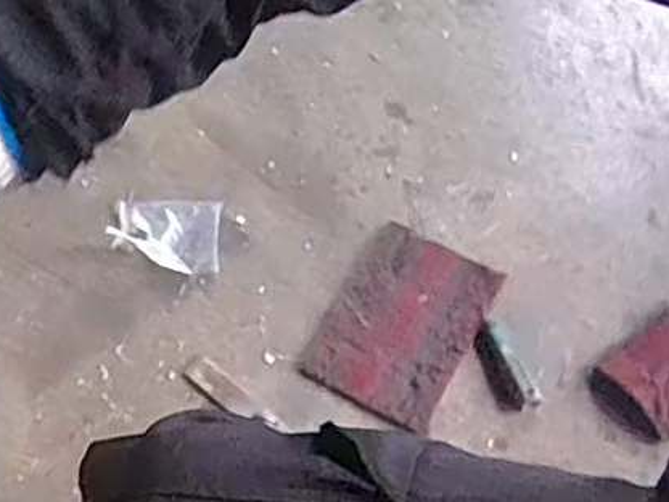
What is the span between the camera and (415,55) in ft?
3.776

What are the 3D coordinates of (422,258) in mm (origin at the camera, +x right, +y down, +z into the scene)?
(99, 8, 1043)

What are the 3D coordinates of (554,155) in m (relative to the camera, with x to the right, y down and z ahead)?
(0.261, -0.114, 1.100)

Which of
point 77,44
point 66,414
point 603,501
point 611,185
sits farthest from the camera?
point 611,185

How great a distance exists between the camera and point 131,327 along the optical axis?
1.008 meters

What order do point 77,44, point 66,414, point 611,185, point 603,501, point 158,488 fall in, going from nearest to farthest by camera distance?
point 77,44 < point 158,488 < point 603,501 < point 66,414 < point 611,185

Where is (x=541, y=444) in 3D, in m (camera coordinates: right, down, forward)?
(0.212, 0.199, 0.950)

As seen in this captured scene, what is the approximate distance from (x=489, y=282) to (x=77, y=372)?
0.459 metres

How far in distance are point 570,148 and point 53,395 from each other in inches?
25.66

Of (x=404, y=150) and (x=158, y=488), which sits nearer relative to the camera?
(x=158, y=488)

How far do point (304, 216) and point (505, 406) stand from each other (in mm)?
315

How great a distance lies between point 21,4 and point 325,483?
323 millimetres

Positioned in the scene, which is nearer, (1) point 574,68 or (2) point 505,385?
(2) point 505,385

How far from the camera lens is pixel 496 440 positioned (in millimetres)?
954

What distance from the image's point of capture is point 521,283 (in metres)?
1.027

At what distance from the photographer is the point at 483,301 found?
39.95 inches

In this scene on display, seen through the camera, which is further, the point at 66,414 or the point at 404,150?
the point at 404,150

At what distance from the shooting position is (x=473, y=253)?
3.445 ft

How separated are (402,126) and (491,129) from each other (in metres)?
0.107

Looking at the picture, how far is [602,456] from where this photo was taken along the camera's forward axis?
0.938 m

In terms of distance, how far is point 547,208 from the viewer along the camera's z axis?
1.076 metres

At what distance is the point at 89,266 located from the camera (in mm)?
1043

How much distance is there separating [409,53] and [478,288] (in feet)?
1.053
